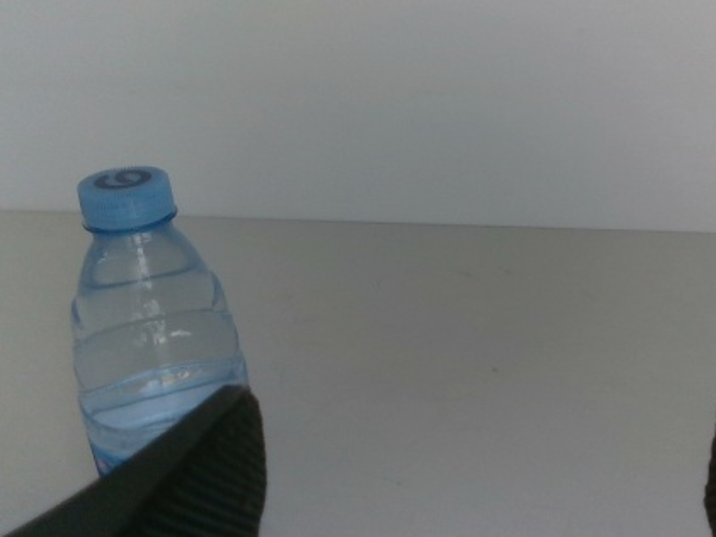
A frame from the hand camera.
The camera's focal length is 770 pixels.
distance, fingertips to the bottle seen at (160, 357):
8 inches
